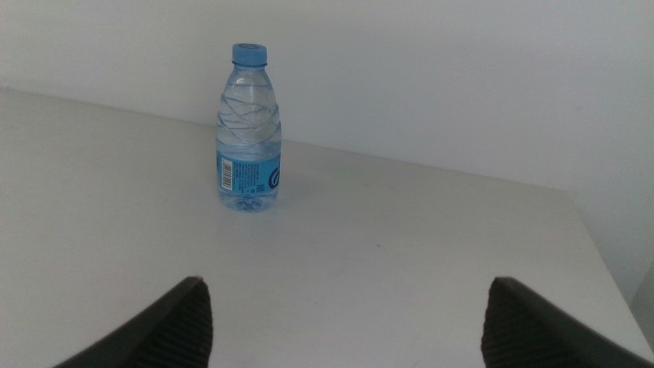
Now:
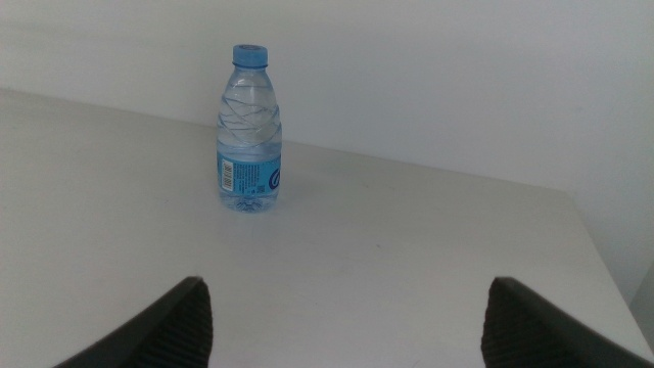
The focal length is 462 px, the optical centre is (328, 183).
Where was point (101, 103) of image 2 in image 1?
[100, 102]
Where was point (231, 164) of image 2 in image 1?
[230, 163]
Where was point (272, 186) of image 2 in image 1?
[271, 185]
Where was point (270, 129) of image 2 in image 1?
[269, 128]
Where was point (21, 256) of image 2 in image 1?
[20, 255]
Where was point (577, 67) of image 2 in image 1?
[578, 66]
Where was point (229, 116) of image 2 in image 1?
[228, 115]
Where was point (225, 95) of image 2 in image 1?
[224, 94]
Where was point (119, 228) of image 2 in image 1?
[118, 227]
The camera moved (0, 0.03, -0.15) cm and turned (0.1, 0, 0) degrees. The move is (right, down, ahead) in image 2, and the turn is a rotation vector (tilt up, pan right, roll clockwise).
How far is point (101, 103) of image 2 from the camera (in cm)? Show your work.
Same point in image 1: (100, 102)
Lens distortion: small
Without the rotation = (100, 102) rotated by (-0.1, 0, 0) degrees = (100, 103)
Disparity in x = 100 - 101 = -1 px, too small to triangulate
Depth ≈ 71.2 cm
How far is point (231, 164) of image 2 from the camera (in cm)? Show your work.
Same point in image 1: (230, 163)
Lens distortion: small
Without the rotation = (230, 163) rotated by (-0.1, 0, 0) degrees = (230, 164)
Disparity in x = 230 - 231 = -1 px, too small to triangulate
Depth ≈ 45.3 cm
